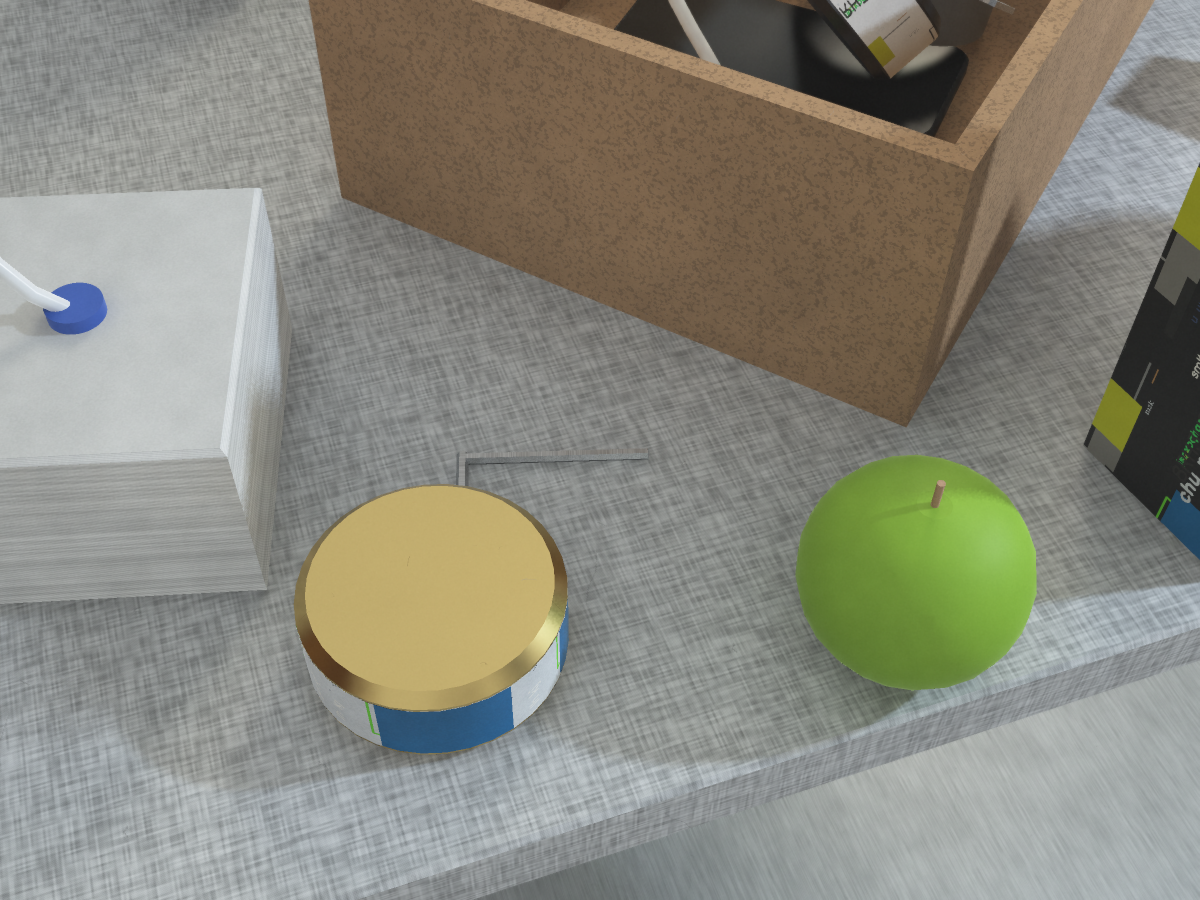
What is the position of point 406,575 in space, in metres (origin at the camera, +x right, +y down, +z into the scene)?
(-0.060, 0.039, 0.442)

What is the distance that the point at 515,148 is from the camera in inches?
21.10

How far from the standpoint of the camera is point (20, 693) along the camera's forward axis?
0.454 meters

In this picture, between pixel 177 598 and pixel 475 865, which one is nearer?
pixel 475 865

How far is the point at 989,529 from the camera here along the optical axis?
418 millimetres

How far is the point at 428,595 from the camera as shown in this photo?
437 mm

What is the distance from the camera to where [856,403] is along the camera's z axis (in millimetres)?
535

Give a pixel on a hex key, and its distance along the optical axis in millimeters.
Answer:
(542, 458), 515 millimeters

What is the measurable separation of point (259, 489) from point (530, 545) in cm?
9.6

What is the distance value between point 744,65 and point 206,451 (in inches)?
13.65

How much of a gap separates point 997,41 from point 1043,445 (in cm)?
25.5

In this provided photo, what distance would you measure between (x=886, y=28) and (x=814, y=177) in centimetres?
13.1

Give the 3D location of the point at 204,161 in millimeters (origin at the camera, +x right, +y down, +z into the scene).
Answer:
(-174, -127, 627)

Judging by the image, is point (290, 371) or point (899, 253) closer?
point (899, 253)

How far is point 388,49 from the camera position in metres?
0.535

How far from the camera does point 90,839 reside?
42.2cm

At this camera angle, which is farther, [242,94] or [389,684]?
[242,94]

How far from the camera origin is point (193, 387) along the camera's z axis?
44.0 centimetres
